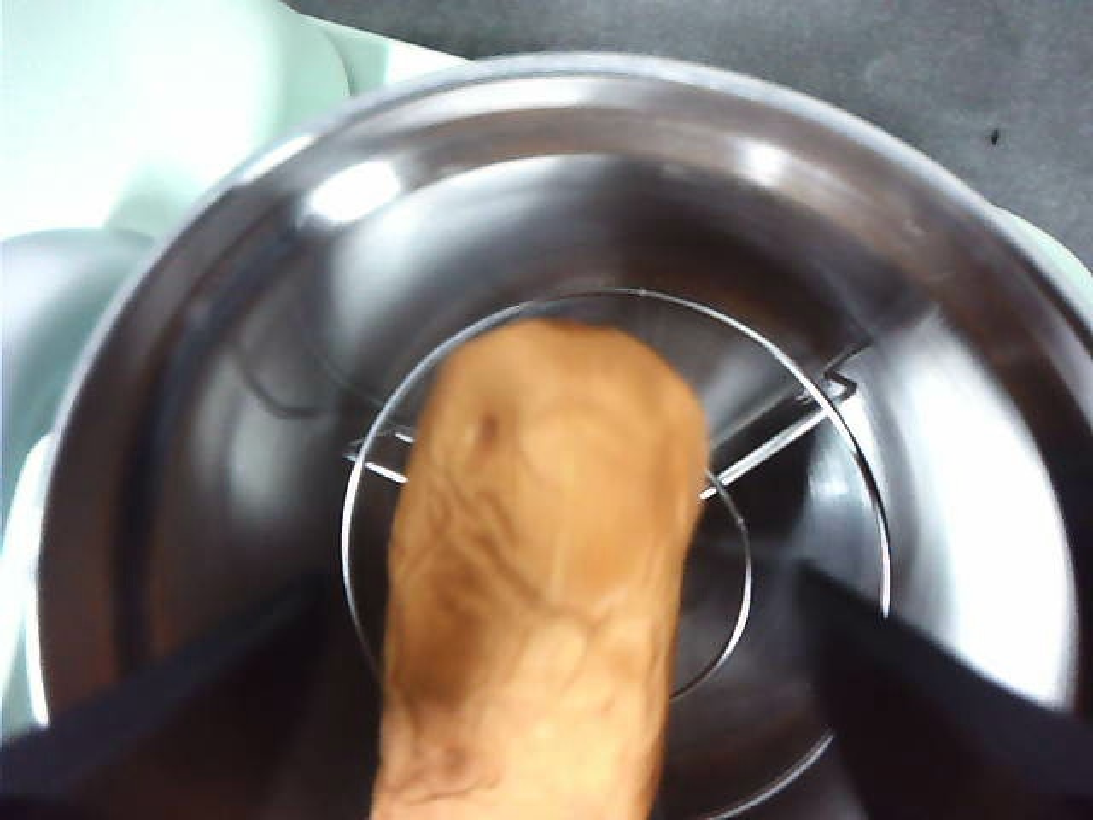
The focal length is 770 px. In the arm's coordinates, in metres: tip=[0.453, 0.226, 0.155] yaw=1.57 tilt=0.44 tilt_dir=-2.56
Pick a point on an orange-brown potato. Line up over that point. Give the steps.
Orange-brown potato: at (538, 562)
Where the gripper would land: (566, 592)
Error right in the picture ≈ 0.000 m
Error up in the picture ≈ 0.008 m
Picture right, in the arm's axes = (cos(yaw), sin(yaw)) = (cos(1.57), sin(1.57)) = (0.001, 1.000)
Picture up, in the arm's axes = (-sin(yaw), cos(yaw)) = (-1.000, 0.001)
Move = error right × picture right + error up × picture up = 0.000 × (0.001, 1.000) + 0.008 × (-1.000, 0.001) = (-0.008, 0.000) m
Target = tip + move = (0.453, 0.226) + (-0.008, 0.000) = (0.445, 0.226) m
Length of the move = √((-0.008)² + 0.000²) = 0.008 m
Lined up to begin with (within 0.02 m)? 0.008 < 0.02, so yes
